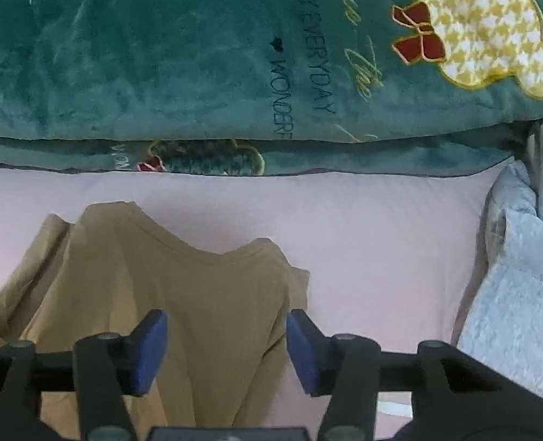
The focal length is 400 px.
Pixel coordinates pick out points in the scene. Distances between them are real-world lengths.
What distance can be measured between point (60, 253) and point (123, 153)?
16.6 cm

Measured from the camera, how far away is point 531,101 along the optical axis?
42.9 centimetres

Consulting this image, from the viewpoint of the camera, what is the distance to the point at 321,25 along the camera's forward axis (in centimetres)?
43.0

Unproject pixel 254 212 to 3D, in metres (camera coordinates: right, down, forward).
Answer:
(-0.022, -0.010, 0.518)

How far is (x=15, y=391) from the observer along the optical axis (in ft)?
0.203

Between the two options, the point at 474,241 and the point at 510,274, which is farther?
the point at 474,241

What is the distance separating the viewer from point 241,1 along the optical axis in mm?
433

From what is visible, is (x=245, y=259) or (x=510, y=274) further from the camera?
(x=245, y=259)

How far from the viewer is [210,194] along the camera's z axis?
0.536 meters

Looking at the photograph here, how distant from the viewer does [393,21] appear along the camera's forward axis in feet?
1.403

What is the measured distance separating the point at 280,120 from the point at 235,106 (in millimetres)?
57

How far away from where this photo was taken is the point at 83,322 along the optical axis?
0.416 meters

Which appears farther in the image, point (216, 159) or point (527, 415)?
point (216, 159)

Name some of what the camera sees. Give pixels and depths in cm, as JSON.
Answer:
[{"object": "big teal plush blanket", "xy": [203, 21], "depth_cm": 43.2}]

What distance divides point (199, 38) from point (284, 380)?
0.390 meters

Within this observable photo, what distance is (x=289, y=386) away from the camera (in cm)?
37.6

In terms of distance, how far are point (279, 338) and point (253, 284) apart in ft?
0.240

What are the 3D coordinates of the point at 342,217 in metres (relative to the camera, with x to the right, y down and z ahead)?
(0.092, -0.004, 0.512)
